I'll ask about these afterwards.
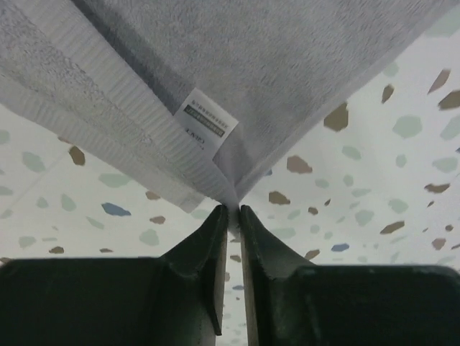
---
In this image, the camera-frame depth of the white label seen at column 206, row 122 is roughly 0.146 m.
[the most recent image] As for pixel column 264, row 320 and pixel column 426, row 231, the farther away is pixel column 426, row 231.
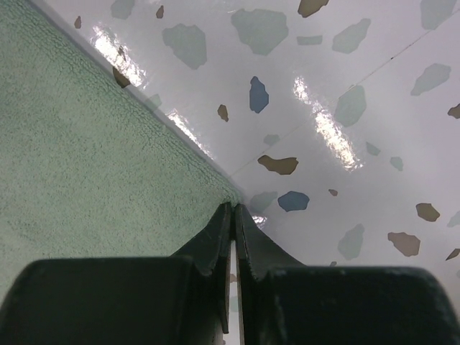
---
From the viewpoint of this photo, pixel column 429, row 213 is 0.144 m away.
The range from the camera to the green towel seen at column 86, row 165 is 0.150 m.
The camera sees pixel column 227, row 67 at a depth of 0.127 m.
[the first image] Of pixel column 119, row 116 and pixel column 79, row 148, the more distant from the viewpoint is pixel column 79, row 148.
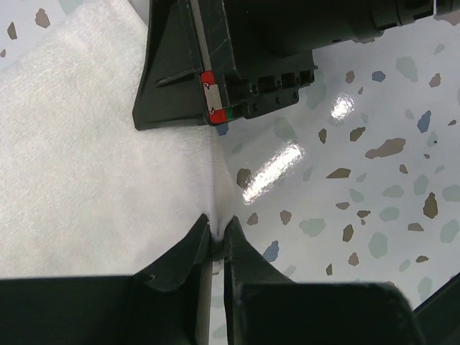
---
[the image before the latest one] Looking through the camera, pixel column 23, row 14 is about 0.124 m away.
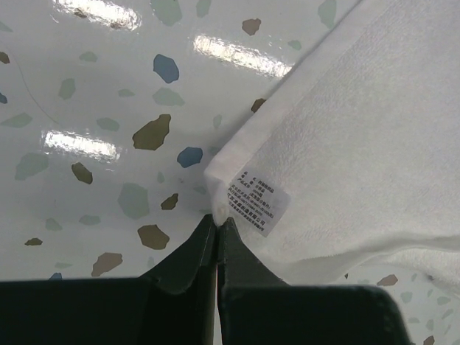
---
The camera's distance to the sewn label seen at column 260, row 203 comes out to 0.193 m.
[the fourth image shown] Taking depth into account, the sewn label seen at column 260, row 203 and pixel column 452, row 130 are 0.153 m apart.
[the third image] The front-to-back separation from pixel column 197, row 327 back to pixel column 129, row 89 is 0.123 m.
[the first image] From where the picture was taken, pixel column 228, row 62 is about 0.130 m away.
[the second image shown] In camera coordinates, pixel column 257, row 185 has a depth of 0.147 m.
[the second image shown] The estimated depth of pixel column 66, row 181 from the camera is 0.154 m.
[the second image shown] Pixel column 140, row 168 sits 0.148 m from the camera.
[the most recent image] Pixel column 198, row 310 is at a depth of 0.061 m.
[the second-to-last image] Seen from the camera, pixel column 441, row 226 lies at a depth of 0.218 m.
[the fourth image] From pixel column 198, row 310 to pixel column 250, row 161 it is 0.130 m.
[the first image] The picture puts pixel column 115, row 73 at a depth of 0.122 m.
